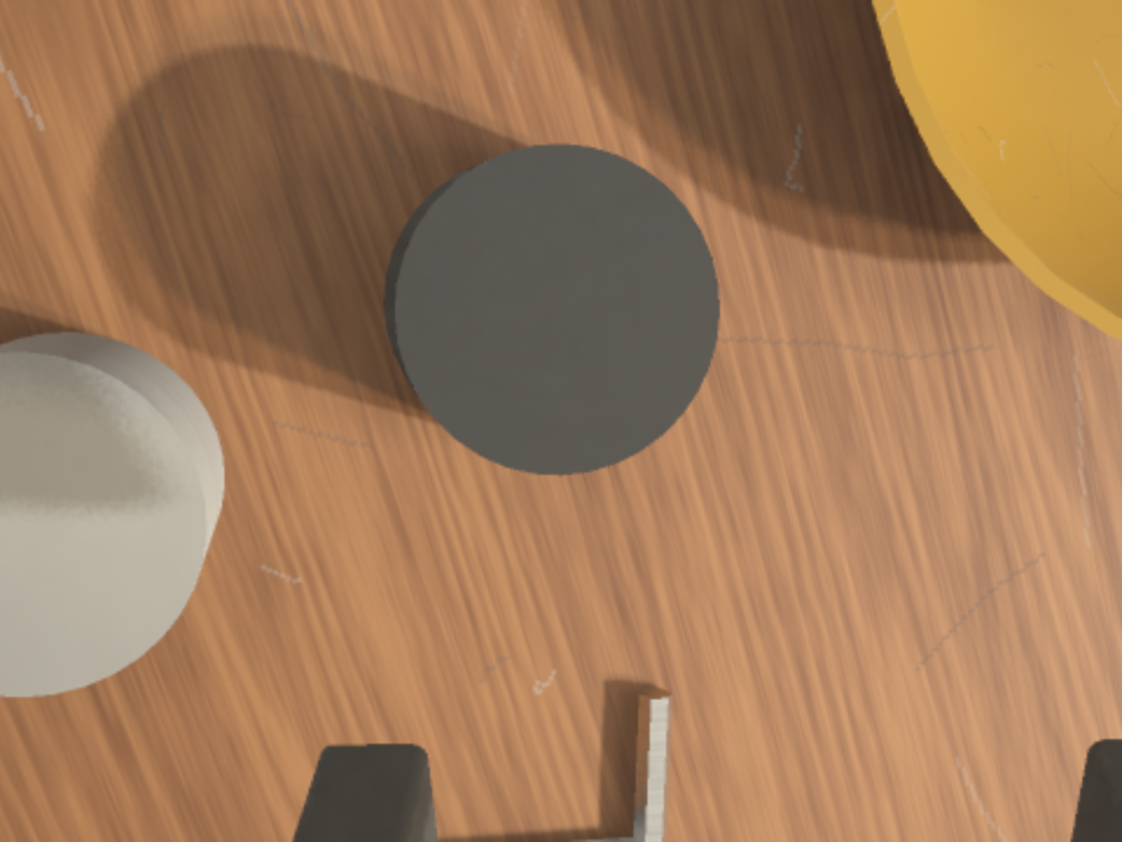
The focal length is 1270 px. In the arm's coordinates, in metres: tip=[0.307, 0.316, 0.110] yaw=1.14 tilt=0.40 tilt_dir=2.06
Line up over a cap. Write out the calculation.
Cap: at (552, 307)
Where the gripper would land: (571, 579)
Error right in the image ≈ -0.007 m
Error up in the image ≈ 0.046 m
Image right, in the arm's axes = (cos(yaw), sin(yaw)) = (cos(1.14), sin(1.14)) = (0.418, 0.909)
Image up, in the arm's axes = (-sin(yaw), cos(yaw)) = (-0.909, 0.418)
Move = error right × image right + error up × image up = -0.007 × (0.418, 0.909) + 0.046 × (-0.909, 0.418) = (-0.045, 0.013) m
Goal = tip + move = (0.307, 0.316) + (-0.045, 0.013) = (0.262, 0.329) m
Distance to move = √((-0.045)² + 0.013²) = 0.047 m
Lined up already (within 0.02 m)? 0.047 ≥ 0.02, so no
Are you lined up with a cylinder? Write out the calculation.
Cylinder: at (33, 513)
Where the gripper would land: (571, 579)
Error right in the image ≈ -0.075 m
Error up in the image ≈ 0.024 m
Image right, in the arm's axes = (cos(yaw), sin(yaw)) = (cos(1.14), sin(1.14)) = (0.418, 0.909)
Image up, in the arm's axes = (-sin(yaw), cos(yaw)) = (-0.909, 0.418)
Move = error right × image right + error up × image up = -0.075 × (0.418, 0.909) + 0.024 × (-0.909, 0.418) = (-0.053, -0.058) m
Goal = tip + move = (0.307, 0.316) + (-0.053, -0.058) = (0.254, 0.258) m
Distance to move = √((-0.053)² + (-0.058)²) = 0.079 m
Lined up (within 0.02 m)? 0.079 ≥ 0.02, so no
